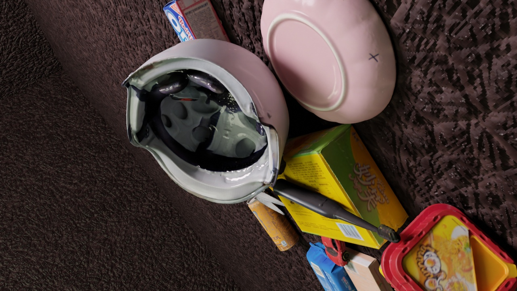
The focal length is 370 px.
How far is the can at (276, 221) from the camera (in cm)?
88.7
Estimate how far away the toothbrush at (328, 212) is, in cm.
47.9
